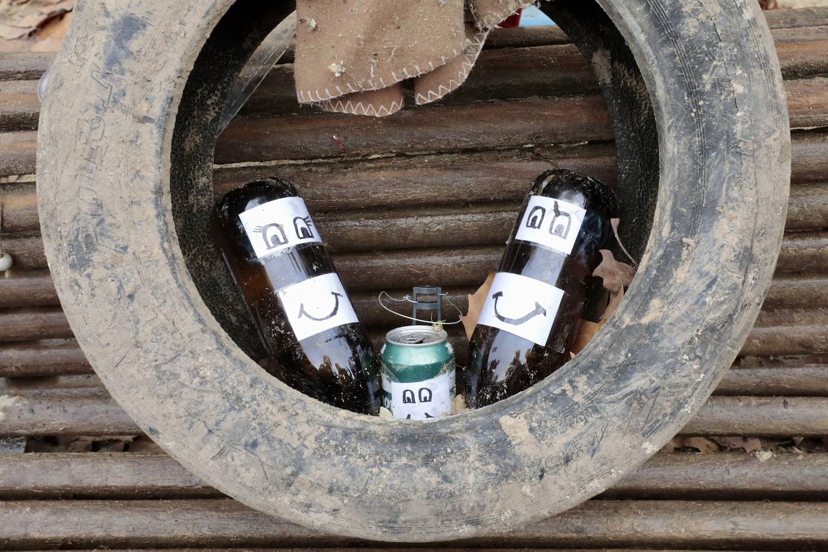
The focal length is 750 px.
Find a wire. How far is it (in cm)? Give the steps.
Position in the image: (413, 301)
Edge pixels: (376, 299), (462, 317)
Apparent size = √((462 - 376)² + (317 - 299)²) = 88 px
True size ≈ 8.4 cm
Distance = focal length · true size / apparent size = 750 · 8.4 / 88 = 71.6 cm
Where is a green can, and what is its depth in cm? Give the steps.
Position in the image: (417, 372)
Edge pixels: (414, 326), (422, 419)
Apparent size = √((422 - 414)² + (419 - 326)²) = 93 px
True size ≈ 8.1 cm
Distance = focal length · true size / apparent size = 750 · 8.1 / 93 = 65.3 cm
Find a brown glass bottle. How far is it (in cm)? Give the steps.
Position in the image: (540, 286)
Edge pixels: (489, 404), (586, 177)
Apparent size = √((586 - 489)² + (404 - 177)²) = 247 px
True size ≈ 21.7 cm
Distance = focal length · true size / apparent size = 750 · 21.7 / 247 = 65.9 cm
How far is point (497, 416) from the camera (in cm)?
56.0
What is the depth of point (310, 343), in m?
0.662
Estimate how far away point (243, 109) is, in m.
0.759
